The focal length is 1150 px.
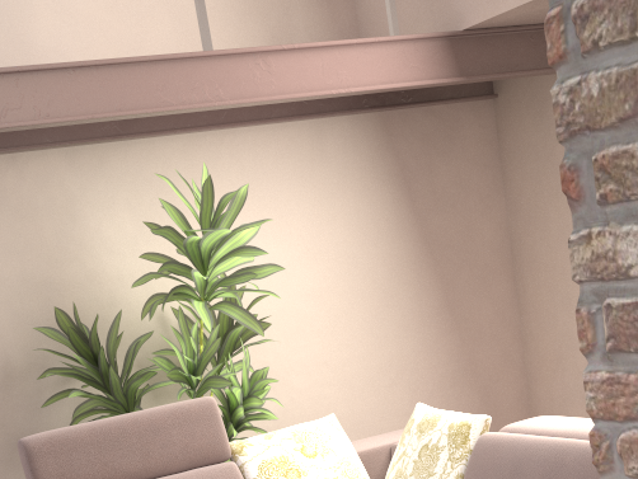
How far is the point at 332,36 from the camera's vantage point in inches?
237

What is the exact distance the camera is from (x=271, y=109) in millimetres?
5696

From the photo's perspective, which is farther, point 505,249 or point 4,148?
point 505,249

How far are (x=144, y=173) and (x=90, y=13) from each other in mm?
710

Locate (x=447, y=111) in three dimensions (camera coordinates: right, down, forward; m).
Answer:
(0.65, -0.62, 6.19)

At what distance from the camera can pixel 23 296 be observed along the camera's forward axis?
5066 mm

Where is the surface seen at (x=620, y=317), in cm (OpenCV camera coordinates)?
(33, 8, 129)

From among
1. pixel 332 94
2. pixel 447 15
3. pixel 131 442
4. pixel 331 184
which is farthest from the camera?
pixel 331 184

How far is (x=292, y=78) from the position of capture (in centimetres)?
498

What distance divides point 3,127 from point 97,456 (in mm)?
1221

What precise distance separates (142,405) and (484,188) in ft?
7.18

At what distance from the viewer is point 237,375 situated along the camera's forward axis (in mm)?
5505

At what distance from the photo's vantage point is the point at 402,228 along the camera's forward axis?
6.01 metres

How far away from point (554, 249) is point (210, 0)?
80.6 inches

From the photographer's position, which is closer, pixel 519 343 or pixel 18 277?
pixel 18 277

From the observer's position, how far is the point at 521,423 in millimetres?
4151

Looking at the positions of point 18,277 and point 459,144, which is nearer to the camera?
point 18,277

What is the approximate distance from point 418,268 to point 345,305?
47 centimetres

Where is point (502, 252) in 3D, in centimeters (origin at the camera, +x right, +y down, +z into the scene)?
(98, 7, 630)

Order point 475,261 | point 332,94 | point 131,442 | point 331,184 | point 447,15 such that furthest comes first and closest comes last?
1. point 475,261
2. point 331,184
3. point 447,15
4. point 332,94
5. point 131,442

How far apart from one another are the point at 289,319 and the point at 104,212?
1.01 meters

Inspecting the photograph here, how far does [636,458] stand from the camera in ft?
4.23

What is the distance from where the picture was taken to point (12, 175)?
5.10 meters
